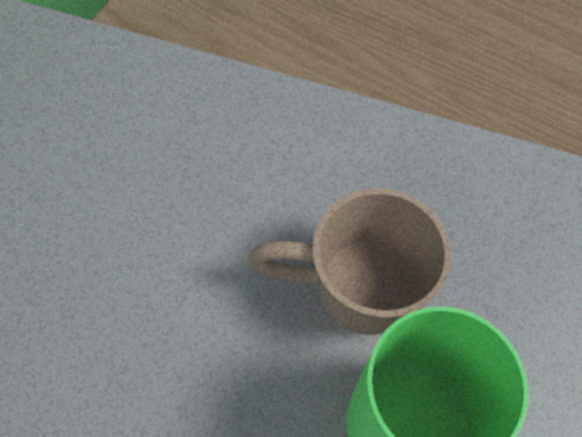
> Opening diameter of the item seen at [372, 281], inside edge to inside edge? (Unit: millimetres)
Approximately 67 millimetres
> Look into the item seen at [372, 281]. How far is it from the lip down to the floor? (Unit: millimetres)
Approximately 52 millimetres
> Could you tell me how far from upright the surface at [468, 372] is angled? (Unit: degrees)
Approximately 0°
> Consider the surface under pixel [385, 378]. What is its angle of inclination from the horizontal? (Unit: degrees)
Approximately 0°
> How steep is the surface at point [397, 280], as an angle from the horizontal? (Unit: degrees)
Approximately 0°
